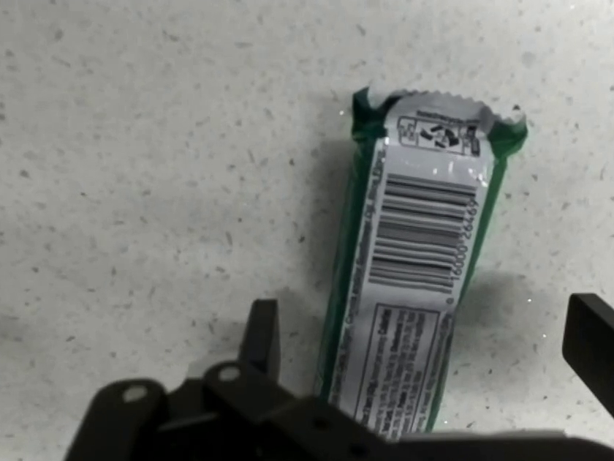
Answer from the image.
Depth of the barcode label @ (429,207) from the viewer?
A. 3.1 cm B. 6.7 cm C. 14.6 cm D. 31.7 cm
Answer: C
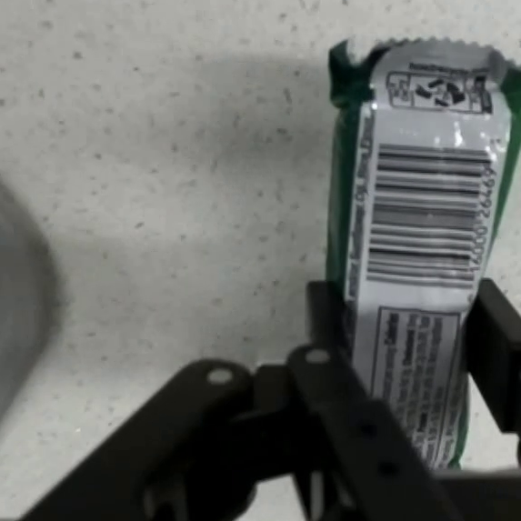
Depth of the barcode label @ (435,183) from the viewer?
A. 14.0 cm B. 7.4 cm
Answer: A
